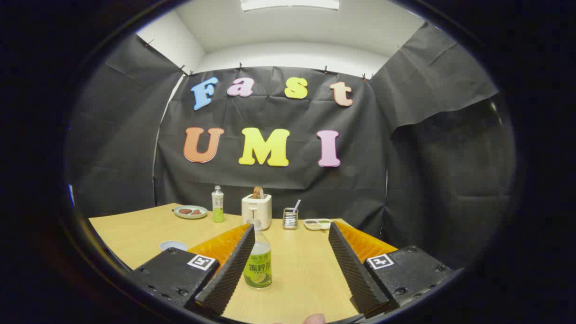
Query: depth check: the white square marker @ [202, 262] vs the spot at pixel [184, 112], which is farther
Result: spot at pixel [184, 112]
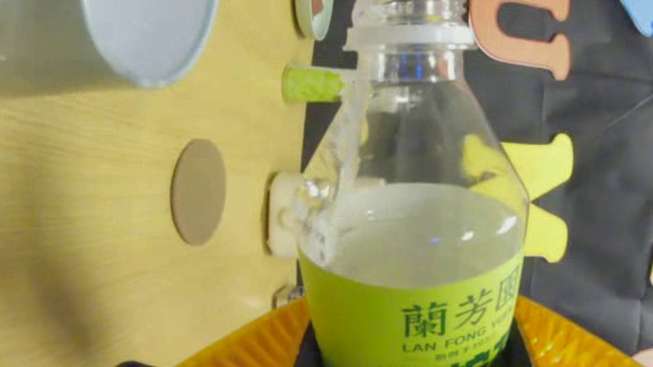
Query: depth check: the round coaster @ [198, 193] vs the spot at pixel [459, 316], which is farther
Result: round coaster @ [198, 193]
